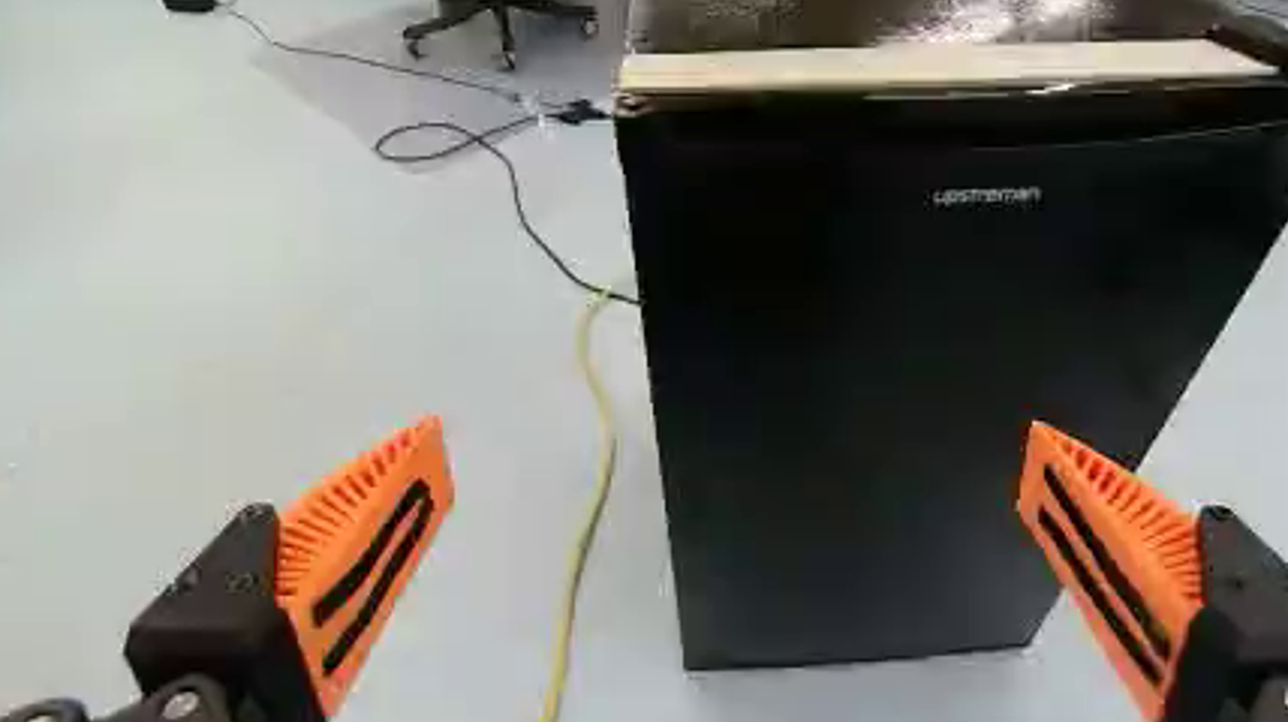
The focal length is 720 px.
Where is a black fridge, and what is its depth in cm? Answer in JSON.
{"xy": [964, 169], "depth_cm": 45.2}
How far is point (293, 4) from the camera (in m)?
2.822
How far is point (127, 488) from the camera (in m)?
1.137
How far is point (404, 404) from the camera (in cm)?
126.5
